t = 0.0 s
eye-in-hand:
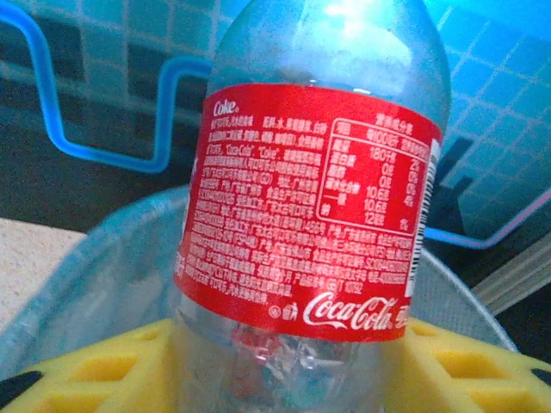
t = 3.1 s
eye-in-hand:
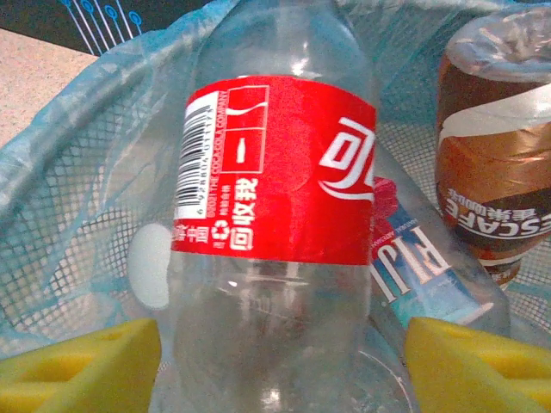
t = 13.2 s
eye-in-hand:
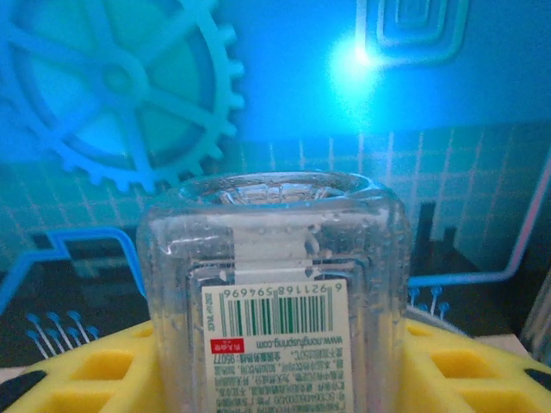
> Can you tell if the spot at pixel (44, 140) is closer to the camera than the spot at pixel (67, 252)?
Yes
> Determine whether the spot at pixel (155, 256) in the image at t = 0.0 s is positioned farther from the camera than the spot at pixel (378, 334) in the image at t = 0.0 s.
Yes
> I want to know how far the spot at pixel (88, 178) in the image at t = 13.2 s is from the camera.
Looking through the camera, the spot at pixel (88, 178) in the image at t = 13.2 s is about 17.5 in away.
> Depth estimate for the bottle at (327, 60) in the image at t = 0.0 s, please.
Seen from the camera, the bottle at (327, 60) in the image at t = 0.0 s lies at a depth of 2.5 in.
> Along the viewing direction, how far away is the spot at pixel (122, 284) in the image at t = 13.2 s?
The depth of the spot at pixel (122, 284) in the image at t = 13.2 s is 21.1 in.
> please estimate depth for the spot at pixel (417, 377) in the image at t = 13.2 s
The estimated depth of the spot at pixel (417, 377) in the image at t = 13.2 s from the camera is 2.7 in.
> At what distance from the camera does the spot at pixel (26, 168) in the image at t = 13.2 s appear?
The range from the camera to the spot at pixel (26, 168) in the image at t = 13.2 s is 17.1 in.
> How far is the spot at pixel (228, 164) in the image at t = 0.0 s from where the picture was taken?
The spot at pixel (228, 164) in the image at t = 0.0 s is at a depth of 2.7 in.
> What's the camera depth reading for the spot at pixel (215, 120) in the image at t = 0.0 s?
The spot at pixel (215, 120) in the image at t = 0.0 s sits 2.9 in from the camera.
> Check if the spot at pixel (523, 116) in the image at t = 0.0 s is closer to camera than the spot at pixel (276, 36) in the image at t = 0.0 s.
No
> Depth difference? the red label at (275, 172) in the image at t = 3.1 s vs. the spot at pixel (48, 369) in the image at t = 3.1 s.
Behind the spot at pixel (48, 369) in the image at t = 3.1 s, at a greater camera distance, sits the red label at (275, 172) in the image at t = 3.1 s, by 1.1 in.
